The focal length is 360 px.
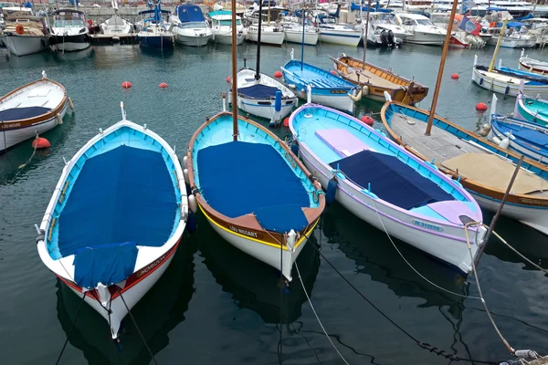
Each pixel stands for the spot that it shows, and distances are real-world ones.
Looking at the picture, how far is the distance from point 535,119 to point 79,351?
30393mm

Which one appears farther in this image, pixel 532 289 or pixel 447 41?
pixel 447 41

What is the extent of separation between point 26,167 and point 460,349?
919 inches

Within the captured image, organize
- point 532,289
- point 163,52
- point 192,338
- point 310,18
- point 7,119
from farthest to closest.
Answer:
1. point 310,18
2. point 163,52
3. point 7,119
4. point 532,289
5. point 192,338

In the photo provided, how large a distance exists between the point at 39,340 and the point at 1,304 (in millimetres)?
2479

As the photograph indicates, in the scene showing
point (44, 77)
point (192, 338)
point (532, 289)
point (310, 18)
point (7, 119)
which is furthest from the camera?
point (310, 18)

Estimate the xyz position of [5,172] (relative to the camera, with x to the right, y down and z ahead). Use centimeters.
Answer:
(-1523, -59, 2039)

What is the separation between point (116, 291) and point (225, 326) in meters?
3.78

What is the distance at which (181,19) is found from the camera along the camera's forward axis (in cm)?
6012

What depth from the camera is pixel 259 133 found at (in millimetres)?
20172

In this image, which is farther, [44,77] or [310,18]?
[310,18]

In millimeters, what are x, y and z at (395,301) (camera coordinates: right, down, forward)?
(4434, 4367, 13195)

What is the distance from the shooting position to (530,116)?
85.7 ft

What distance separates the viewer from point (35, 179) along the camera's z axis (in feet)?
65.4

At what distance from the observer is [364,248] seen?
52.0 feet

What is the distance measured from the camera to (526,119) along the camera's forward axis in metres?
26.5

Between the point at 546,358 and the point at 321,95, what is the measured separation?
24.1 metres

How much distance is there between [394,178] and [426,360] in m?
7.46

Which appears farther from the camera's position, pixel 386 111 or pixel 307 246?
pixel 386 111

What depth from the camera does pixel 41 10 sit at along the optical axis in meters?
72.9

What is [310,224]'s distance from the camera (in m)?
12.5

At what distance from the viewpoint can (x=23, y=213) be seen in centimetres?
1700

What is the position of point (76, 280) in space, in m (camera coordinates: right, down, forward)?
(-5.34, 2.65, 9.72)
